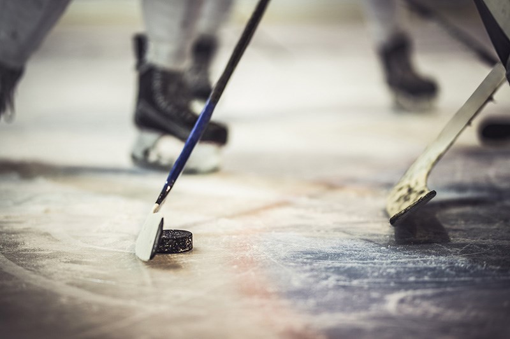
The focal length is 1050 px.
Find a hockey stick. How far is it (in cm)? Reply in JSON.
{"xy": [433, 152], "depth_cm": 239.2}
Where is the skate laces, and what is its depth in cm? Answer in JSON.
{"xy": [172, 95], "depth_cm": 293.4}
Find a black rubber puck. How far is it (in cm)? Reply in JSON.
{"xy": [175, 241], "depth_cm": 212.8}
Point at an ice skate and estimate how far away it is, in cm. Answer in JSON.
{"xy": [169, 121], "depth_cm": 287.5}
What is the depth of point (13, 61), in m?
2.724
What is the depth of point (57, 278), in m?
1.990
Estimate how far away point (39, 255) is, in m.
2.107
